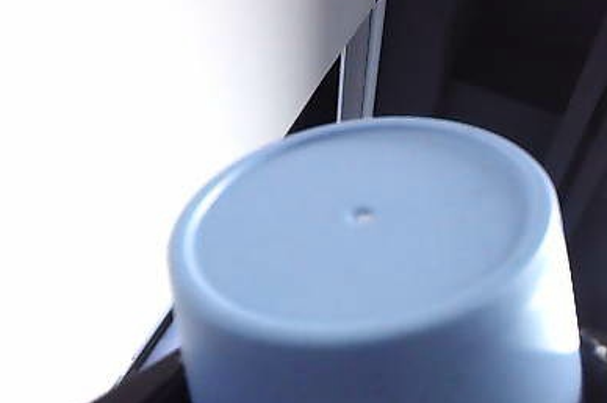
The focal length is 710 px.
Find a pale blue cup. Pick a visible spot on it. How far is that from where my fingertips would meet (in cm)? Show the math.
Where the fingertips would meet: at (393, 355), depth ≈ 13.3 cm
Pale blue cup: at (366, 242), depth ≈ 9.6 cm
Forward = object depth - fingertip depth = 9.6 - 13.3 = -3.7 cm
Right of the fingertips ≈ -0.4 cm
Down from the fingertips ≈ -2.3 cm
Total distance = √(forward² + right² + down²) = √((-3.7)² + (-0.4)² + (-2.3)²) = 4.4 cm
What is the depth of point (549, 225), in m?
0.096
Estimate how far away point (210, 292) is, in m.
0.091
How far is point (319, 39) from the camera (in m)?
1.884
